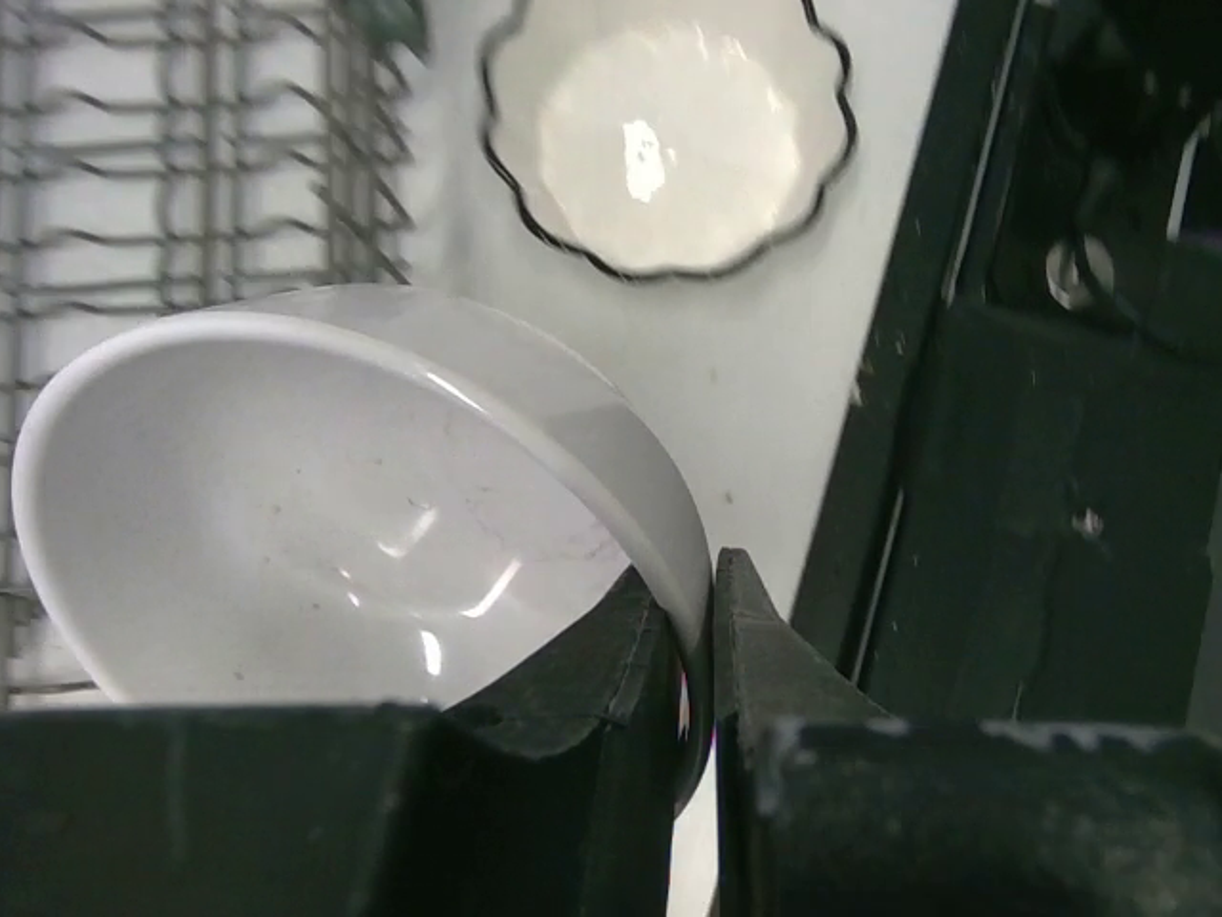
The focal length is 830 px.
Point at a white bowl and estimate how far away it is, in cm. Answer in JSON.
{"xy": [342, 482], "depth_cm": 16.0}
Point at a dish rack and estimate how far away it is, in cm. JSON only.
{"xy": [168, 153], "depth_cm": 33.3}
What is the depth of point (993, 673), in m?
0.33
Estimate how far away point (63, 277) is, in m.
0.33
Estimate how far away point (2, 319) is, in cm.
32.2
